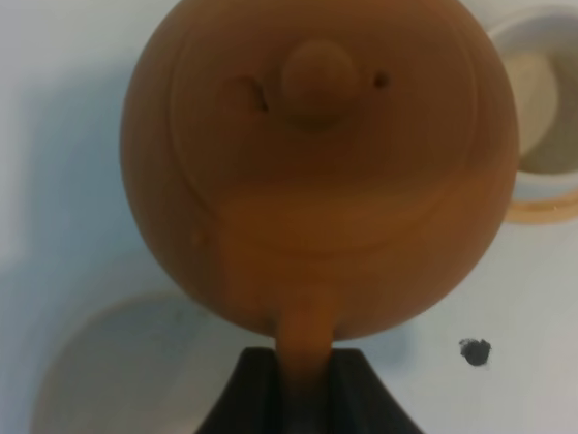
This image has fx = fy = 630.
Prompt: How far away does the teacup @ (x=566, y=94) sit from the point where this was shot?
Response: around 21.4 centimetres

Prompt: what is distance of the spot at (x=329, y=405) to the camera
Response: around 10.5 centimetres

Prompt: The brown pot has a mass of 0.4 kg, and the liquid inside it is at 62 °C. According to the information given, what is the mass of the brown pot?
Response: 0.4 kg

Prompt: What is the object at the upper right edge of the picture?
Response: It is a white cup, only partly in view.

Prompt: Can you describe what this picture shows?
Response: A brown teapot with a knobbed lid is seen from above on a pale surface, with a white cup partly visible beside it and dark gripper fingers at the bottom edge.

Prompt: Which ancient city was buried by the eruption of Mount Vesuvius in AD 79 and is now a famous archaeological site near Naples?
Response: The city was Pompeii.

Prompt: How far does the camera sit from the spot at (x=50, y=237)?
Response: around 25.8 centimetres

